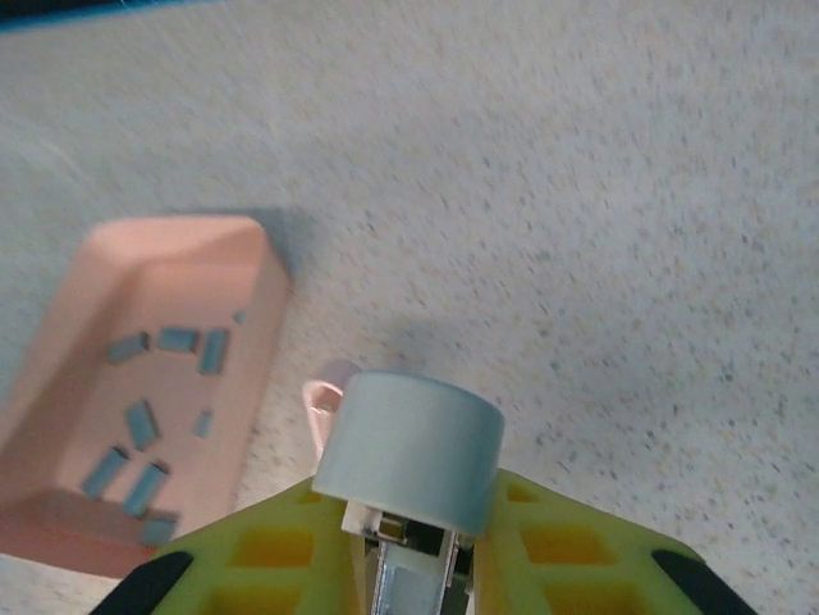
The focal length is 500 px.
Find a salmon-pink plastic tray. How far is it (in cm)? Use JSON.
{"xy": [123, 445], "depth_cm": 27.9}
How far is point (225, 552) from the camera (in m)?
0.06
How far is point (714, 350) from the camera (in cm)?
22.7
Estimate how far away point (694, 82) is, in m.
0.29
